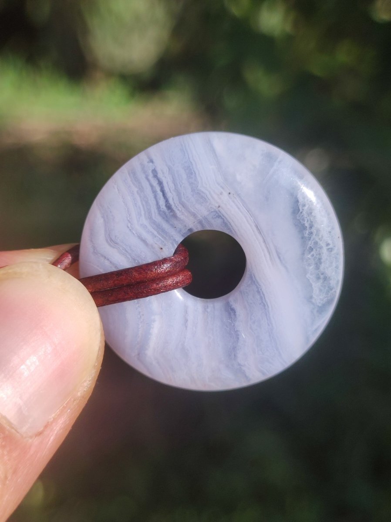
[request] Need the closer of the stone donut pendant and the spot at (188, 74) to the camera.
(a) the stone donut pendant (b) the spot at (188, 74)
[reply] a
[request] Estimate depth: the spot at (9, 397).
(a) 0.03 meters (b) 0.02 meters (c) 0.07 meters (d) 0.14 meters
[reply] c
[request] Give the depth of the spot at (375, 168) relative to the camera.
(a) 0.09 meters (b) 0.40 meters (c) 0.19 meters
[reply] a
[request] Under 0.04 meters from the camera, the spot at (159, 359)?
(a) Yes (b) No
[reply] b
